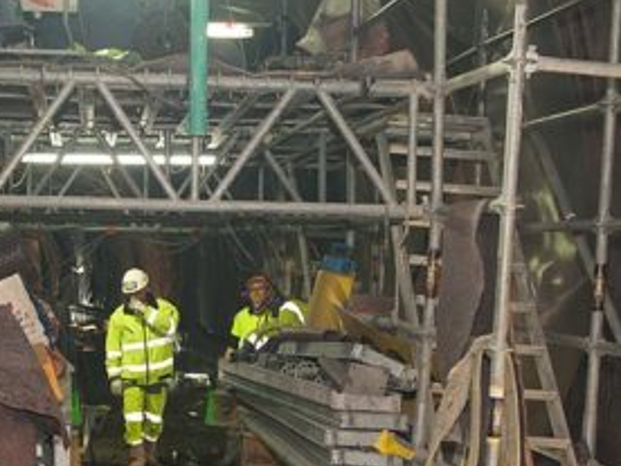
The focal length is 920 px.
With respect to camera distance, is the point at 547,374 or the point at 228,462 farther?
the point at 228,462

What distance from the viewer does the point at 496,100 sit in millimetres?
8680

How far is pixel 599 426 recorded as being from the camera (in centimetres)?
686

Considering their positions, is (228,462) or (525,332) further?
(228,462)

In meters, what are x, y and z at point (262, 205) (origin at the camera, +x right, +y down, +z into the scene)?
(-0.32, -0.17, 5.93)

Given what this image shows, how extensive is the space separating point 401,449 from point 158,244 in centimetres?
1276

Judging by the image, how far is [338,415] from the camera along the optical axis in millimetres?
5485

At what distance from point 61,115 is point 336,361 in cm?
384

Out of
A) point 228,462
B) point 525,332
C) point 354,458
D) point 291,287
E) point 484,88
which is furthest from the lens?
point 291,287

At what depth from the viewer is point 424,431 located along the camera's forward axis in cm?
567

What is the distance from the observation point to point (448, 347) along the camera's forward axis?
18.6ft

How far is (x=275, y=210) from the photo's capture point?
6.01 metres

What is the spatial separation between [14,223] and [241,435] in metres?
3.14

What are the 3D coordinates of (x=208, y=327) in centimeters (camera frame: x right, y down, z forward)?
(-227, 209, 2020)

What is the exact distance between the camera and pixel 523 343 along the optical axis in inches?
248

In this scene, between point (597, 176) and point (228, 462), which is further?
point (228, 462)

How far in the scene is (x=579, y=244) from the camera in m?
6.79

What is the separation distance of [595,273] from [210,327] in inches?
570

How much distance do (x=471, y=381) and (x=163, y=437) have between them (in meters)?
8.26

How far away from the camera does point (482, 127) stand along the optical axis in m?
7.29

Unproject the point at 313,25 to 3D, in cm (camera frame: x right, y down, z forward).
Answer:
(1, -186, 850)

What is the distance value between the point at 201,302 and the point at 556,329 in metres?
13.9

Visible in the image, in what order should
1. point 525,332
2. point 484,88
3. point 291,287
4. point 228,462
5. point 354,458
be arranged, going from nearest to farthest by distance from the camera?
1. point 354,458
2. point 525,332
3. point 484,88
4. point 228,462
5. point 291,287
